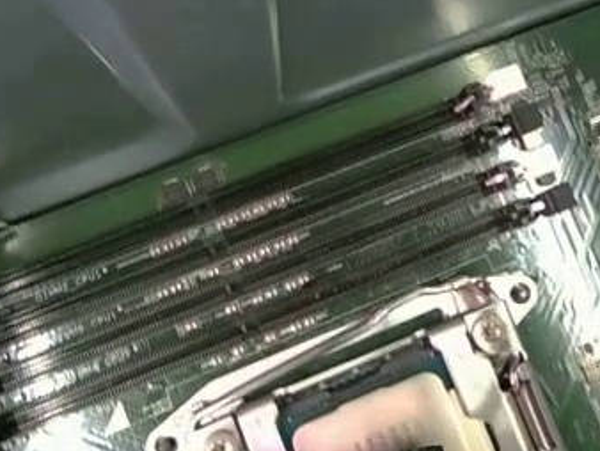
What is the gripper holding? No gripper can be clearly made out in the photo, so I can't see it holding anything.
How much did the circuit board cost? The photo doesn't show what the board cost, so I can't tell.
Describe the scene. This is a close view of a green computer motherboard. Four long, dark memory slots run diagonally across it with no memory modules in them, and their end clips alternate between white and black. Below them is a processor in a metal socket frame, and a dark grey surface fills the upper left.
Depth reading at the spot @ <322, 357>? Tell me briefly. Along the camera's viewing axis, the spot @ <322, 357> is 6.8in out.
